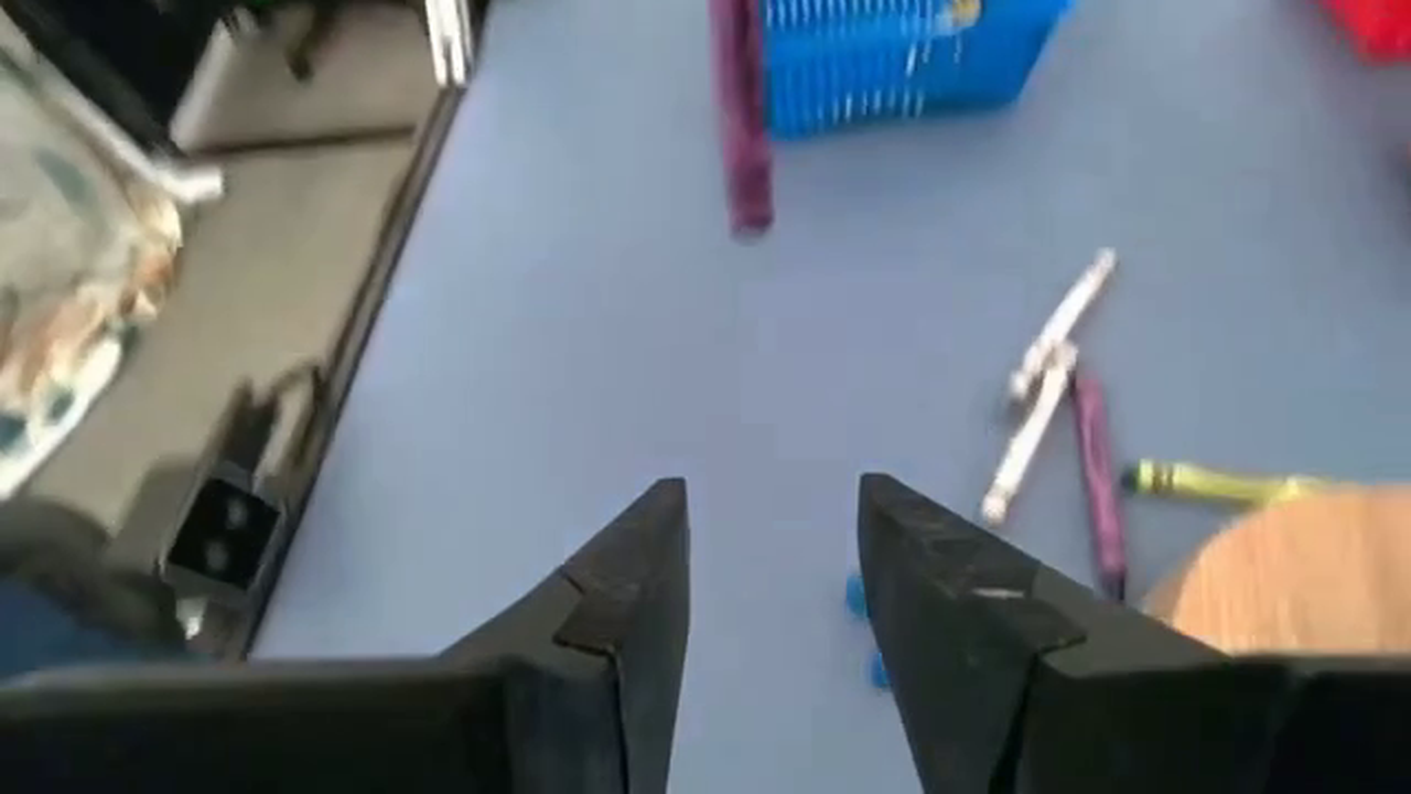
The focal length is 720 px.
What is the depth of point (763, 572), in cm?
26.5
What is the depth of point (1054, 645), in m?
0.060
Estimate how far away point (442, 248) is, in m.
0.385
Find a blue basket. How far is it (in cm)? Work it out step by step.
Location: (869, 58)
Opposite edges: (766, 69), (1030, 69)
Size in pixels = 1030 - 766 = 264 px
Real size ≈ 12.5 cm
Distance from the camera = focal length × real size / size in pixels = 720 × 12.5 / 264 = 34.1 cm
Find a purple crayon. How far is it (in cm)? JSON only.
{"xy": [1110, 543], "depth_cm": 24.2}
